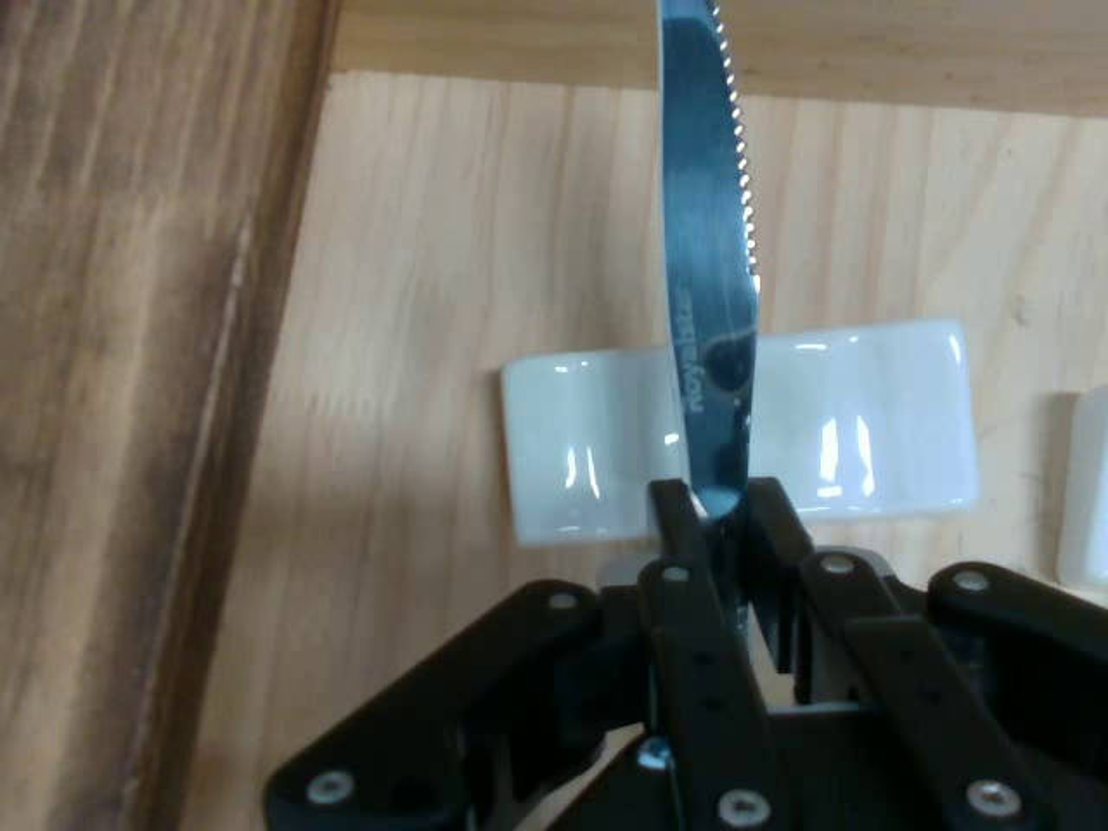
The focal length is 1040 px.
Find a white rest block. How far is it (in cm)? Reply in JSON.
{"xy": [579, 440], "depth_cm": 22.5}
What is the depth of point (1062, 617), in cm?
13.3
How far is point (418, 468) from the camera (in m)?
0.249
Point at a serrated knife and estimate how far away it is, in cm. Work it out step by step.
Pixel: (707, 276)
Edges: (666, 259), (752, 254)
Size in the image = √((752 − 666)² + (259 − 254)²) = 86 px
True size ≈ 1.4 cm
Depth = focal length × true size / size in the image = 1040 × 1.4 / 86 = 16.9 cm
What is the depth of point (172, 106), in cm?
15.8
